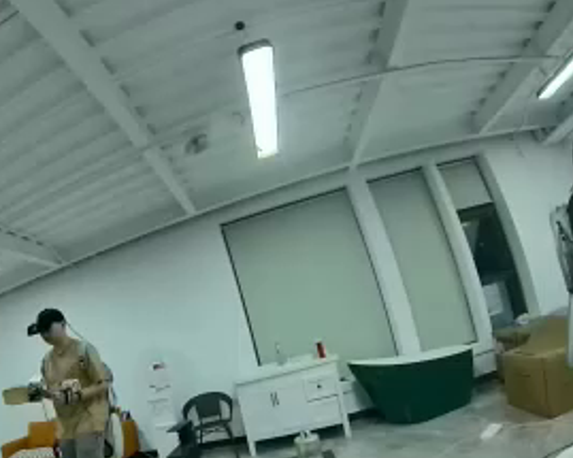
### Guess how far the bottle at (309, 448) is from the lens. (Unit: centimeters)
Roughly 72.7 cm from the viewpoint.

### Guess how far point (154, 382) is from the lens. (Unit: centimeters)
Roughly 295.7 cm from the viewpoint.

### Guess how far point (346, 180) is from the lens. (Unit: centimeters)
Roughly 417.6 cm from the viewpoint.

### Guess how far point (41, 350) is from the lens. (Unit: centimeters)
Roughly 322.5 cm from the viewpoint.

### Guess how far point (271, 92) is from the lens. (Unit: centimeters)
Roughly 217.4 cm from the viewpoint.

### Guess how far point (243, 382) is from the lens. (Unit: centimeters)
Roughly 282.5 cm from the viewpoint.

